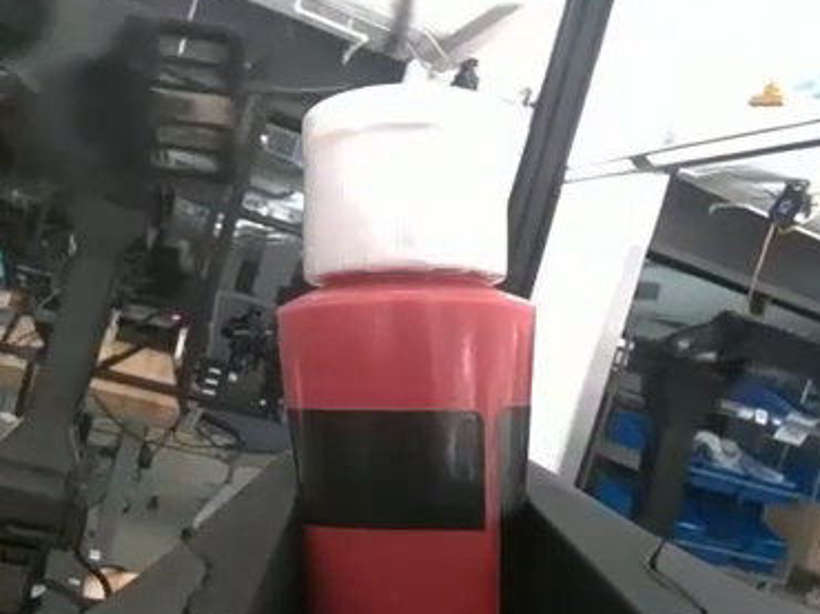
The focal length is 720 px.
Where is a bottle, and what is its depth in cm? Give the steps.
Location: (404, 340)
Edge pixels: (290, 417), (529, 414)
Size in the image = sqrt((529 - 290)**2 + (417 - 414)**2) = 239 px
Real size ~ 2.9 cm
Depth = focal length * real size / size in the image = 720 * 2.9 / 239 = 8.7 cm
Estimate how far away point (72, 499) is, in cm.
57.7
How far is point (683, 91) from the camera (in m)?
3.29
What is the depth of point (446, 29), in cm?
403.0
